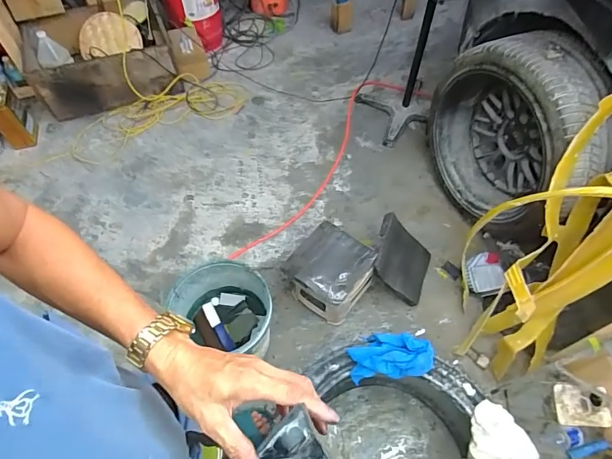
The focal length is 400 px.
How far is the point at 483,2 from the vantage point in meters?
1.419

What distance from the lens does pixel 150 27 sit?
2042mm

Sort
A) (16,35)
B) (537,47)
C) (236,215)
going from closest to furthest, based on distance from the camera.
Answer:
(537,47) < (236,215) < (16,35)

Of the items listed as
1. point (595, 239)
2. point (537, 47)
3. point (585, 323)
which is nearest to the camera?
point (595, 239)

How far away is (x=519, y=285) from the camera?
1211 millimetres

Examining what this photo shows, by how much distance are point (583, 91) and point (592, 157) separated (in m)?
0.190

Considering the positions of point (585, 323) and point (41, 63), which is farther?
point (41, 63)

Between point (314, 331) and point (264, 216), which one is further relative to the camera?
point (264, 216)

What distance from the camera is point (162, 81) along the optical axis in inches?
78.37

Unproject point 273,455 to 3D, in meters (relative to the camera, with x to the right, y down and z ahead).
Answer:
(-0.028, 0.197, 0.349)

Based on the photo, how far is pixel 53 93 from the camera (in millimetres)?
1869

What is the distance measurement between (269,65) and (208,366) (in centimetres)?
214.7

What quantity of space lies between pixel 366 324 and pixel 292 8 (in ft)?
6.353

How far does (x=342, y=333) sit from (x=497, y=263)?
24.10 inches

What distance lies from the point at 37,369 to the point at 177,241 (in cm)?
143.7

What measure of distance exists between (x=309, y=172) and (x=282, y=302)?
0.631 metres

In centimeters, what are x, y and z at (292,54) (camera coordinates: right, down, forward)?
(-7.9, -99.3, 226.8)

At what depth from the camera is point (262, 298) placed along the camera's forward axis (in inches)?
49.87

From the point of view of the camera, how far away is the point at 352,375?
1128mm

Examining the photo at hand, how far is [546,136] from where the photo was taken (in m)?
1.180

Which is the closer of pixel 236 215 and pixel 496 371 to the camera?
pixel 496 371

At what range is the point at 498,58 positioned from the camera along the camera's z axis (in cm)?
125.4

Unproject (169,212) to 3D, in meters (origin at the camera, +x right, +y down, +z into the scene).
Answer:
(-0.577, -0.074, 1.691)
